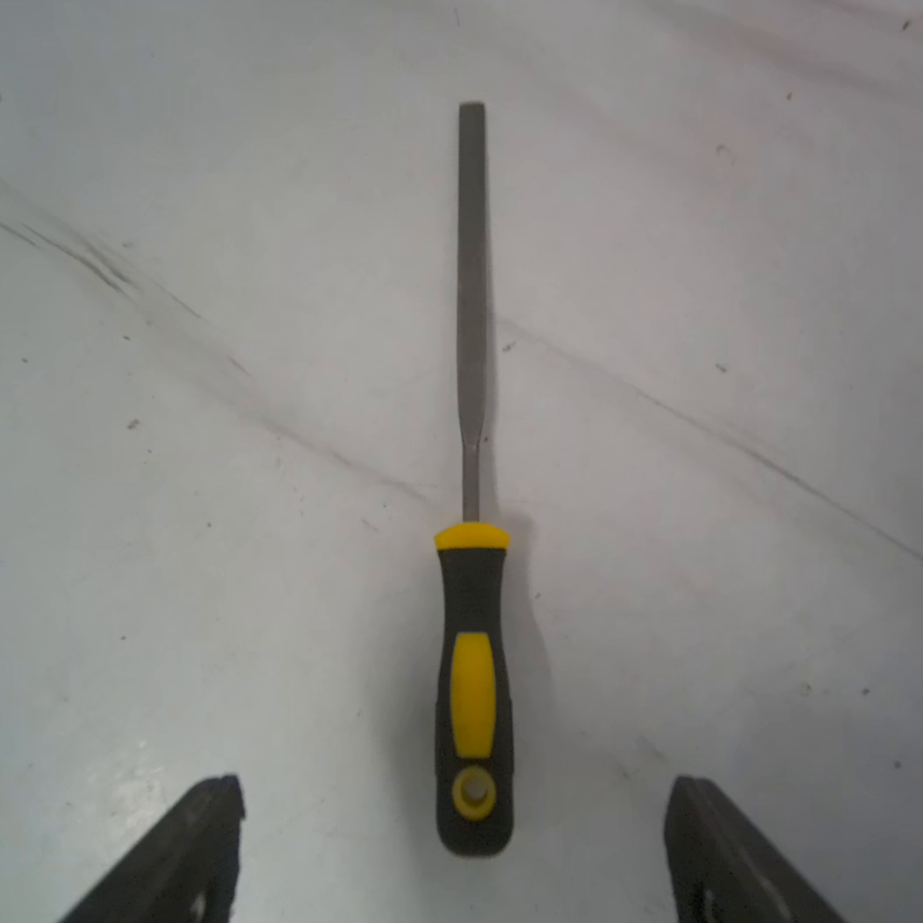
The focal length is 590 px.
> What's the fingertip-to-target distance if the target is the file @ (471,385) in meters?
0.092 metres
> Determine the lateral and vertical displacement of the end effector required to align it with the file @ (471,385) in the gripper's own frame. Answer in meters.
right: 0.002 metres, up: 0.039 metres
